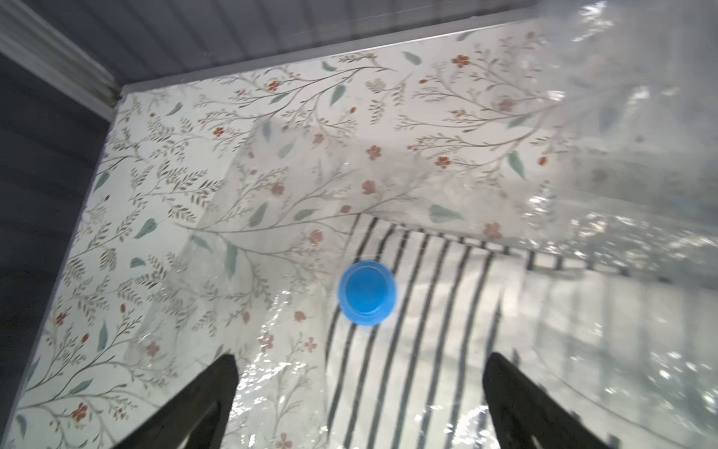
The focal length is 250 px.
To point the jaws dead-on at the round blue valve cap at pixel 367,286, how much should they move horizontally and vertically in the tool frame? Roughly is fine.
It's 0.01 m right and 0.05 m down in the gripper's frame.
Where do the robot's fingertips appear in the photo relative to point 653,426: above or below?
The robot's fingertips appear above point 653,426 in the photo.
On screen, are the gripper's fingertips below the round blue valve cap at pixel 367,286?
Yes.
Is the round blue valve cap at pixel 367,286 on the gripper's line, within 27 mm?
no
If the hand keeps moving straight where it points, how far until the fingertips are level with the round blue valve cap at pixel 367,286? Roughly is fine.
Roughly 0.10 m ahead of the tips.
